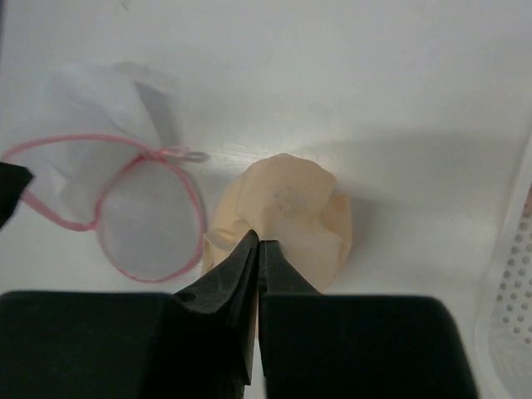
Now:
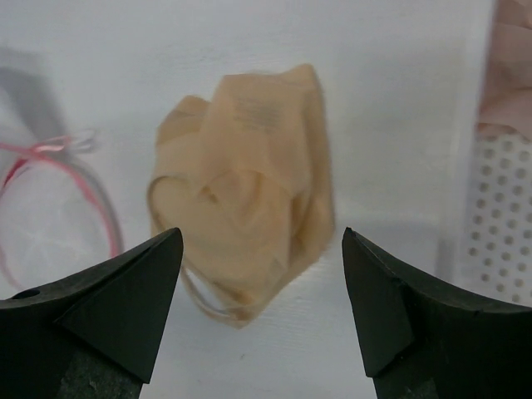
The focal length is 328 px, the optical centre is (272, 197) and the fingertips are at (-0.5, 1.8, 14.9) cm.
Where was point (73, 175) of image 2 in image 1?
[181, 178]
